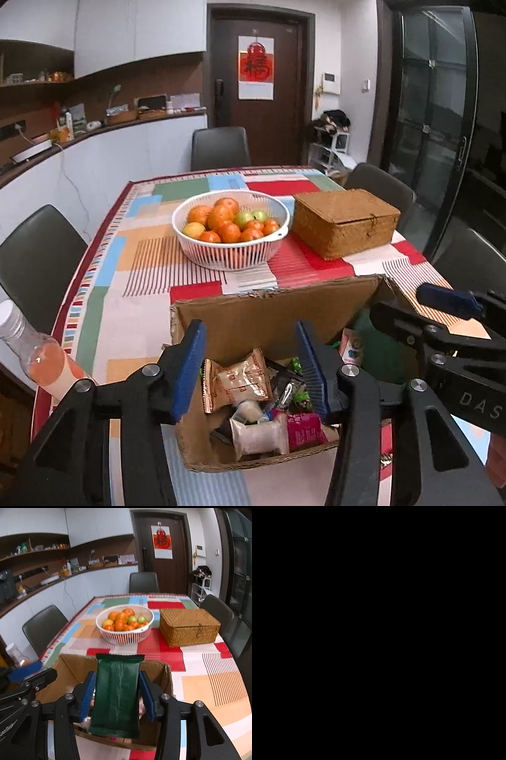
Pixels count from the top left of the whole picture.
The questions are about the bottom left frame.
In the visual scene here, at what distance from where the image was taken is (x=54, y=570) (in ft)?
4.997

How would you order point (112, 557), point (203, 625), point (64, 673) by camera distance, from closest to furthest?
point (64, 673)
point (203, 625)
point (112, 557)

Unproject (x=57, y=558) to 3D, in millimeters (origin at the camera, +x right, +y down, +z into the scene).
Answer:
(-1155, -1371, 1546)

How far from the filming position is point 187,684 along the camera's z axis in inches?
12.03

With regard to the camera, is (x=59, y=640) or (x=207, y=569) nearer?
(x=59, y=640)

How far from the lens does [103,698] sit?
9.9 cm

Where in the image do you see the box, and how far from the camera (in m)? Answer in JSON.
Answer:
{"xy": [76, 673], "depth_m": 0.273}

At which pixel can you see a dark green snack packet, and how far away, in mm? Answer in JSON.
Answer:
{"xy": [117, 694], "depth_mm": 100}

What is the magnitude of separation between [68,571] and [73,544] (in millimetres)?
554

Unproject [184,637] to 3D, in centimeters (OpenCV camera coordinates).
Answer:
(22.0, 0.9, 41.4)

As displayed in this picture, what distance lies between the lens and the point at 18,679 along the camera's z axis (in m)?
0.104

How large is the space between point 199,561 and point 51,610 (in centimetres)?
233.7

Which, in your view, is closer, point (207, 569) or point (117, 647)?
point (117, 647)

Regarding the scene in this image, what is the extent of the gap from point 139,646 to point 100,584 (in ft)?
5.454

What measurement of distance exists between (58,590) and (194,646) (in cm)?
143.8

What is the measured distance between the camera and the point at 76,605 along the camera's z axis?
161.1 centimetres

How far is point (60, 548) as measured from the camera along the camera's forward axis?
136.5 centimetres

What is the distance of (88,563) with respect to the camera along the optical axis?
6.056 ft

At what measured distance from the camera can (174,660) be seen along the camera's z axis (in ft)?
1.272
